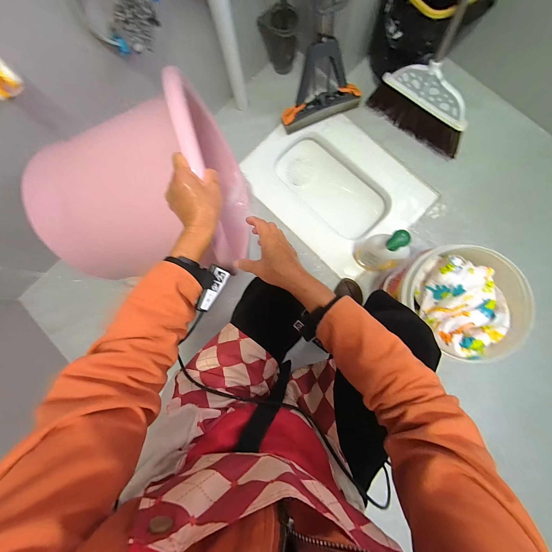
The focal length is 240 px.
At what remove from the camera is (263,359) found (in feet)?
1.33

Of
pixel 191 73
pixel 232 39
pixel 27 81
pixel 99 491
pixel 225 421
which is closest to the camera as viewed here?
pixel 99 491

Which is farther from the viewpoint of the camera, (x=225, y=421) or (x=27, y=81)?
(x=27, y=81)

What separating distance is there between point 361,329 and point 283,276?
0.391 ft

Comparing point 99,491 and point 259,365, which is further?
point 259,365

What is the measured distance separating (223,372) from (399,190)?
2.721 feet

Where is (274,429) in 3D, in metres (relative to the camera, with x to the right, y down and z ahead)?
(-0.003, 0.229, 0.359)

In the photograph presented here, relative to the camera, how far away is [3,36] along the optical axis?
475 millimetres

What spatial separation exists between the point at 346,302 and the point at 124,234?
67.0 centimetres

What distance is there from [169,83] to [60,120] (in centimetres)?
45.6

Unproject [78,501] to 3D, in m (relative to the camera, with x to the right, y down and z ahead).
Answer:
(-0.129, 0.147, 0.157)

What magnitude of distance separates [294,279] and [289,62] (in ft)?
3.14

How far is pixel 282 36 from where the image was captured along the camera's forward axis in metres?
0.78

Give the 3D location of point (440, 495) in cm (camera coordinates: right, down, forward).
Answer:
(12.8, 17.1, 18.7)

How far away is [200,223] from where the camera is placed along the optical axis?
32.1 centimetres

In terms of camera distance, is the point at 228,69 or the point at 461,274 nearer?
the point at 461,274

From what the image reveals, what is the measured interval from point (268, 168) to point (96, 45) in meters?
0.55

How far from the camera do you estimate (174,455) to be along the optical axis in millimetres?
354

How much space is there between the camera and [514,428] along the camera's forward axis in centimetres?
96.8

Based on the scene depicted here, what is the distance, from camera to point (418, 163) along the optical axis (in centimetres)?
84.0

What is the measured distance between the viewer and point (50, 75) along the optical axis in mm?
548

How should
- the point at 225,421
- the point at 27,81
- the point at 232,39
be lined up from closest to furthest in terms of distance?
the point at 225,421 → the point at 27,81 → the point at 232,39

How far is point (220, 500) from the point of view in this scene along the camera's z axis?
0.18 metres
